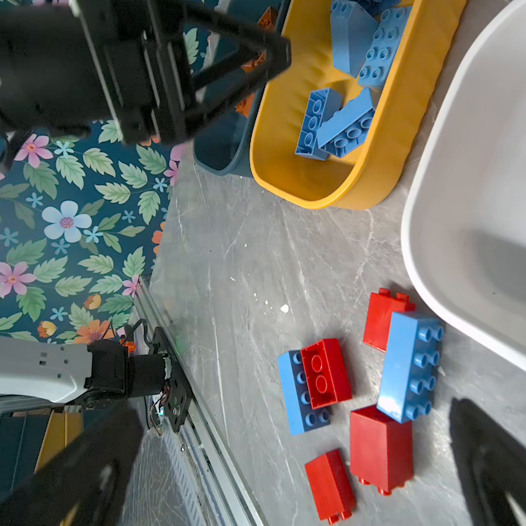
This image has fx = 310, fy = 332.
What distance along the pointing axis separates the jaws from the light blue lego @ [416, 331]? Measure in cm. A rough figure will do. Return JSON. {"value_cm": 10}
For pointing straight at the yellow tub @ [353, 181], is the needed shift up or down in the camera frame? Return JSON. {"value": "up"}
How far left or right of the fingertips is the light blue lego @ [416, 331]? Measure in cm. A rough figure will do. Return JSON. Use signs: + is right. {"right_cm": 8}
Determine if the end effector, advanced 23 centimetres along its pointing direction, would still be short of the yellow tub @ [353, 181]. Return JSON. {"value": false}
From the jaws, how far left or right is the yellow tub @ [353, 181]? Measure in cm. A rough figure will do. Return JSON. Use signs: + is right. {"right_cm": 5}
